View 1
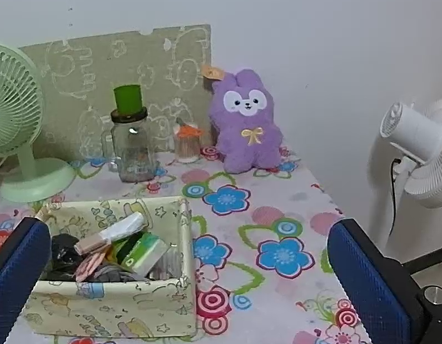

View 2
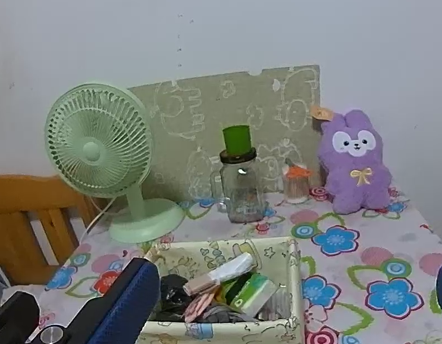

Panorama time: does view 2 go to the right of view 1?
no
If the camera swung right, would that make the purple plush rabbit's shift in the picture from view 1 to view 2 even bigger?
no
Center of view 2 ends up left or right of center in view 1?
left
